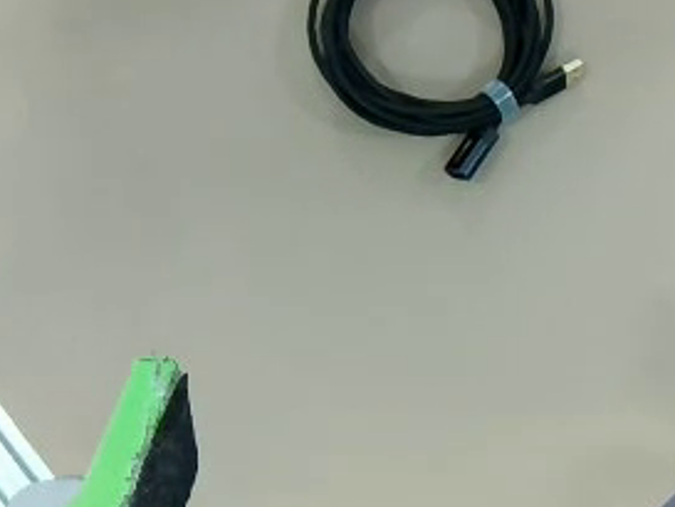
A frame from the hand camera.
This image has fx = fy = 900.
What depth does the camera see the spot at (463, 471) at in centimetres? around 45.8 centimetres
Can you measure the spot at (463, 471) to the spot at (67, 342) in centimetres? around 21.9 centimetres
What depth would a depth sensor at the camera report for the spot at (453, 436) in centimetres? around 45.9 centimetres
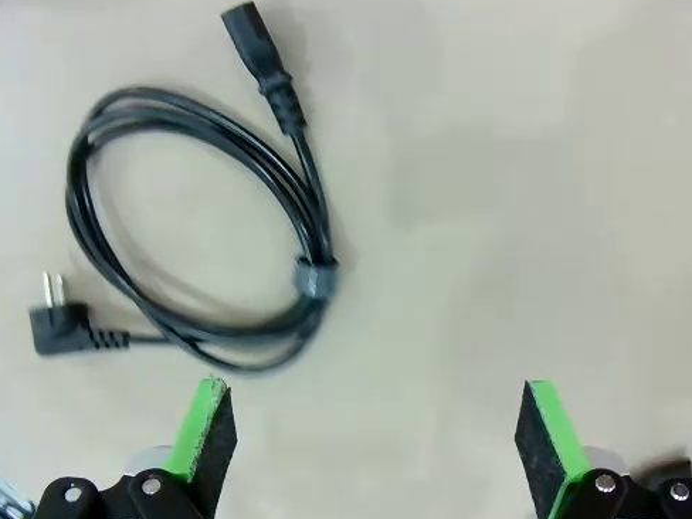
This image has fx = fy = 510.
What depth does the camera see the spot at (33, 196) at in centimetres? around 26.7 centimetres
Can you measure the spot at (135, 0) to the spot at (689, 400) in centimetres? around 37.5 centimetres
What depth would a depth sensor at the camera report for the spot at (677, 308) in centimetres? around 23.0 centimetres
